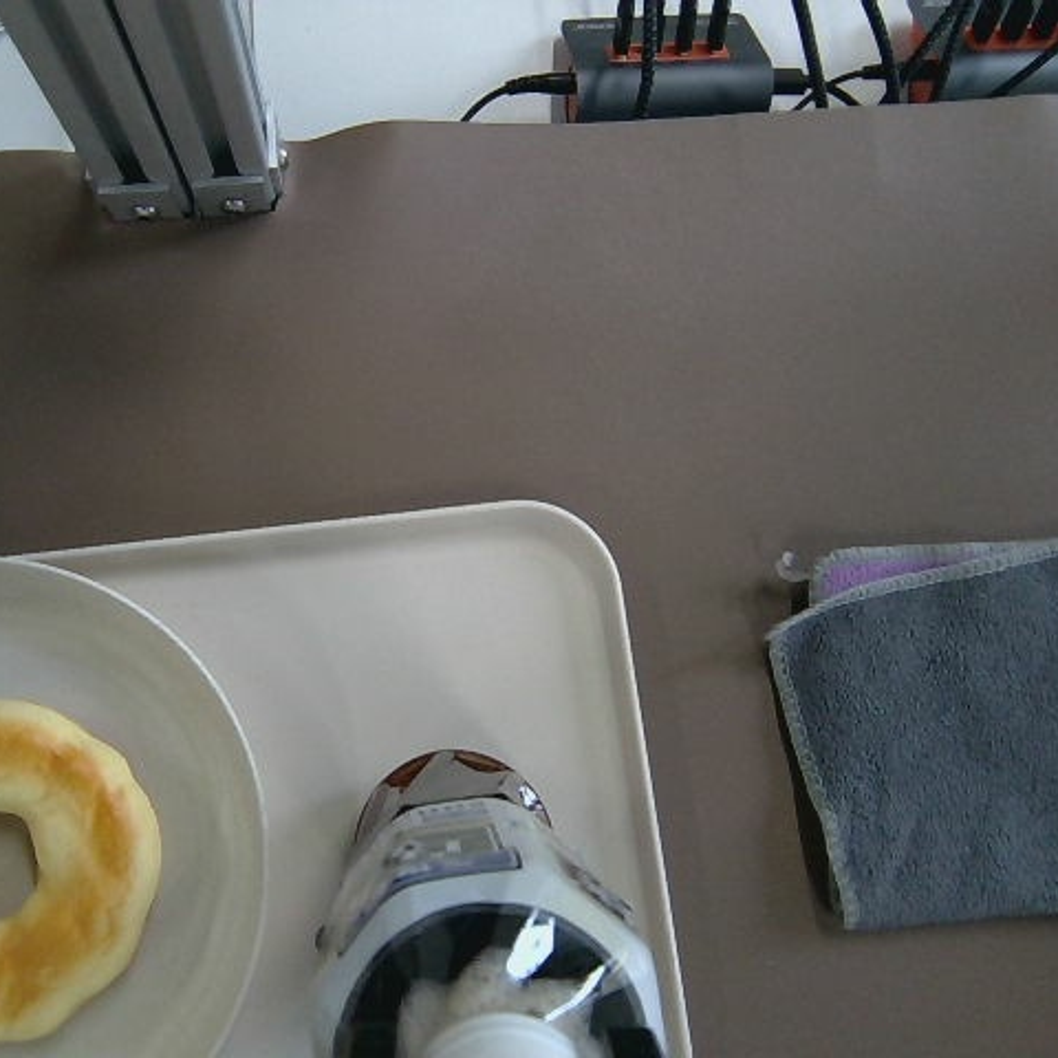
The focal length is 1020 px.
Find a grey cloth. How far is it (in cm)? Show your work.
Position in the image: (964, 717)
Opposite edges: (937, 545), (958, 921)
Size in pixels = sqrt((958 - 937)^2 + (921 - 545)^2) = 377 px
Real size ≈ 12.6 cm
Depth = focal length * real size / size in pixels = 1020 * 12.6 / 377 = 34.1 cm
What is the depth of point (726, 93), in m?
0.484
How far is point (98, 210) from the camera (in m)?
0.389
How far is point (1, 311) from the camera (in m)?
0.382
